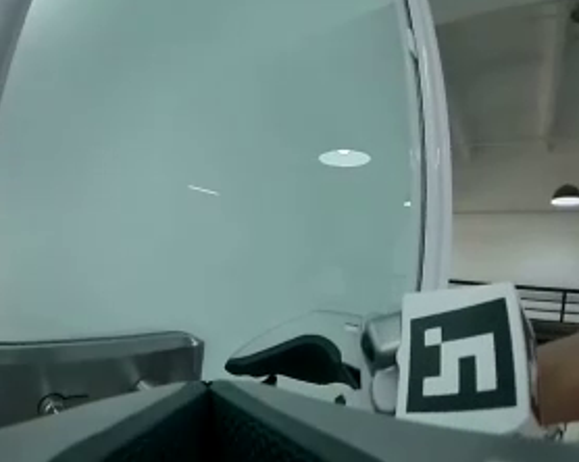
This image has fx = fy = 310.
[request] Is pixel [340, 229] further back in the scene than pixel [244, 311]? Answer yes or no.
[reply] Yes.
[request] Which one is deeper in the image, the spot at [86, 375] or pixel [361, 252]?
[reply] Pixel [361, 252].
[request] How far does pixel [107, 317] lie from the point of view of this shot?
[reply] Approximately 17.8 cm.
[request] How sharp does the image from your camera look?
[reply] Somewhat soft and slightly blurry
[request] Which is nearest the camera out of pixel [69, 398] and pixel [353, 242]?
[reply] Pixel [69, 398].
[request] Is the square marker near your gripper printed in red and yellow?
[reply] No, it's black and white.
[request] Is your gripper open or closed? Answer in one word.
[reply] Closed
